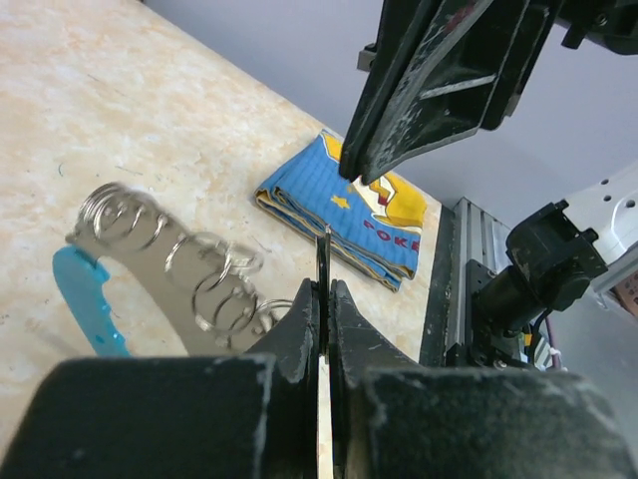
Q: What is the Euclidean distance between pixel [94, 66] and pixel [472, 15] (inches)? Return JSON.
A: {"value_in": 19.0}
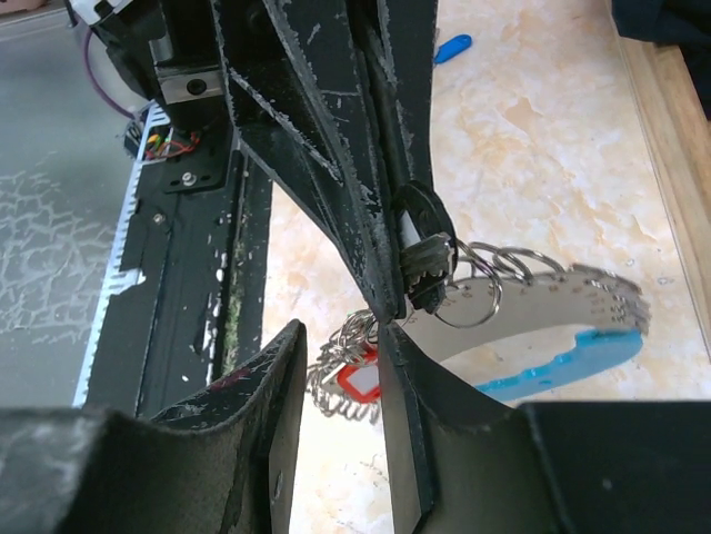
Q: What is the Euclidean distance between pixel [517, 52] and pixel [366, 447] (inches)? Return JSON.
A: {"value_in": 15.6}
